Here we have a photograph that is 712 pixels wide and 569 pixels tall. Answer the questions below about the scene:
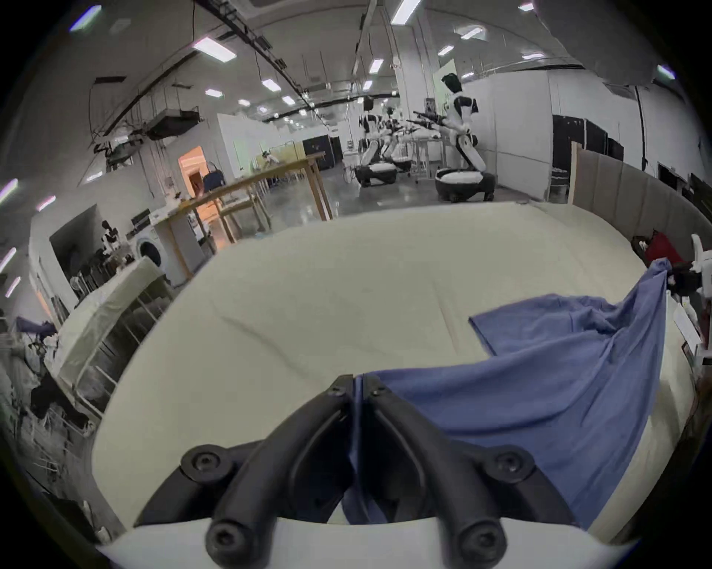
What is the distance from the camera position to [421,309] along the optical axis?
1.282ft

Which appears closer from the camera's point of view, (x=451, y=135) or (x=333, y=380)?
(x=333, y=380)

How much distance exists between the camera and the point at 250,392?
30.3 cm

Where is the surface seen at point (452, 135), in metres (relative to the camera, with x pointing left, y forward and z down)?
(-1.078, 1.827, -1.687)

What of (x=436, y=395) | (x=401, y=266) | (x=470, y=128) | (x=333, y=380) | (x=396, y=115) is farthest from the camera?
(x=396, y=115)

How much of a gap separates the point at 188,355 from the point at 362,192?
132.89 inches

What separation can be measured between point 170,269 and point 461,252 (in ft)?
8.451

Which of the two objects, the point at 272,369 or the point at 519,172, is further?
the point at 519,172

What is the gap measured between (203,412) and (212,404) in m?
0.027

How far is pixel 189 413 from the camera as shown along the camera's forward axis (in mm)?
267

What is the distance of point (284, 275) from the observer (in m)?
0.591

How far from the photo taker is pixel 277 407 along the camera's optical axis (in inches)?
10.92

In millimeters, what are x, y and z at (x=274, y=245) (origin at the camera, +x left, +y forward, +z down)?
(332, 802, -163)

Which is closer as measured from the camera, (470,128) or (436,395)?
(436,395)

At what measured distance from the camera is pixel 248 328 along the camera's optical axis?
0.434 metres

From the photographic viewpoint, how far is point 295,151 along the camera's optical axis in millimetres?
6216

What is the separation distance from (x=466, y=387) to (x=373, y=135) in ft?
11.911

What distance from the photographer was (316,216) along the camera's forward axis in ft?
8.574

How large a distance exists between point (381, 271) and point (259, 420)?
0.413m

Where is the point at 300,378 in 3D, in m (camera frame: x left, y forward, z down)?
(0.092, 0.317, 0.152)

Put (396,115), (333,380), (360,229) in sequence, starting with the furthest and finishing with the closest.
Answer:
(396,115) > (360,229) > (333,380)

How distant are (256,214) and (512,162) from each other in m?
3.601

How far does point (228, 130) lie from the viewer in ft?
14.891
